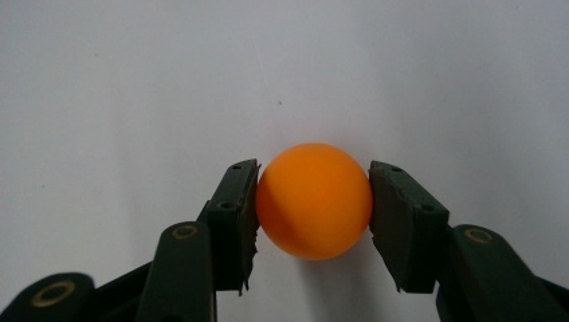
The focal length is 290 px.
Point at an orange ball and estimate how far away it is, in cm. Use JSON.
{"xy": [314, 201], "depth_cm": 7.2}
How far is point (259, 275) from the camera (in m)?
0.12
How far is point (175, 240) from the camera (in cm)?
6.1
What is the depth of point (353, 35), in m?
0.14
